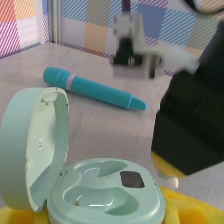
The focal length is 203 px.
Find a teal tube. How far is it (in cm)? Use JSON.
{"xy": [93, 92], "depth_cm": 42.6}
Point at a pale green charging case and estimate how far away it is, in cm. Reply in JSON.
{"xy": [104, 203], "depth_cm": 6.4}
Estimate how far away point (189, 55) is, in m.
0.151
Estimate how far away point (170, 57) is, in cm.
15.1
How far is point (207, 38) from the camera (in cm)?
57.8
